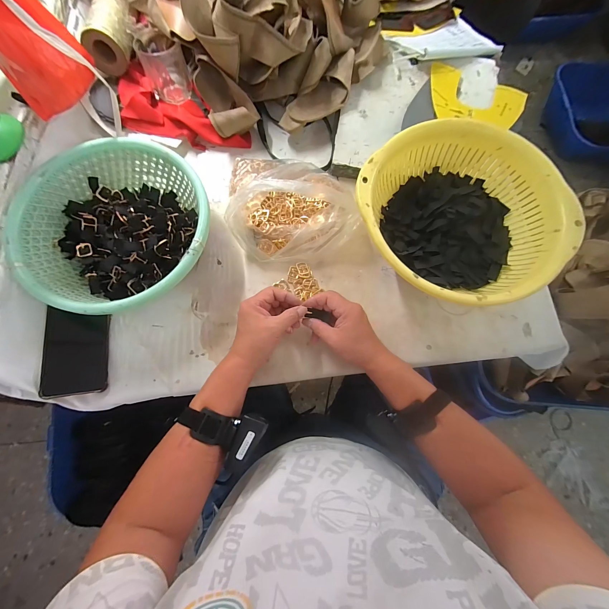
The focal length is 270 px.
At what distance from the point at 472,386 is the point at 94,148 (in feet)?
3.145

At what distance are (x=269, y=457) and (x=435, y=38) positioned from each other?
859mm

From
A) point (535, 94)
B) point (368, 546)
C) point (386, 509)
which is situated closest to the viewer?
point (368, 546)

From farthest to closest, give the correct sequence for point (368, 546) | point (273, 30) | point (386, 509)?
point (273, 30) > point (386, 509) > point (368, 546)

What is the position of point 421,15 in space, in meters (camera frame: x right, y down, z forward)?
(0.259, -0.641, 0.596)

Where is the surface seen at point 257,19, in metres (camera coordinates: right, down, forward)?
(-0.071, -0.428, 0.404)

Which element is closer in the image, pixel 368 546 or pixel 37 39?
pixel 368 546

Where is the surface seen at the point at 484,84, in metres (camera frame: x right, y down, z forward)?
(0.346, -0.423, 0.516)

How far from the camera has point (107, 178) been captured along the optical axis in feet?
1.451

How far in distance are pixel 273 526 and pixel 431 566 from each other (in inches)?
5.57

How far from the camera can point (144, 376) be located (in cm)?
41.3

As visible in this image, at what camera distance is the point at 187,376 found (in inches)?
16.30

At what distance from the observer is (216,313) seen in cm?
43.9

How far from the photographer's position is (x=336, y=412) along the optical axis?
0.580 metres

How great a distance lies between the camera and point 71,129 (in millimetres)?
465

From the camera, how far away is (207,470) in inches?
12.74

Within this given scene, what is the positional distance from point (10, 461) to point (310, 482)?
1473 mm

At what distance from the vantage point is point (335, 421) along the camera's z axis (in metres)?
0.570

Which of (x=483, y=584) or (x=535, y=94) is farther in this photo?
(x=535, y=94)

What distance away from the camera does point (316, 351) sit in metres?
0.424

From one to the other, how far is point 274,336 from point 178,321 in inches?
7.11

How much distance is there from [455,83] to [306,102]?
11.21 inches

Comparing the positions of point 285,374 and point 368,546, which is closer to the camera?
point 368,546
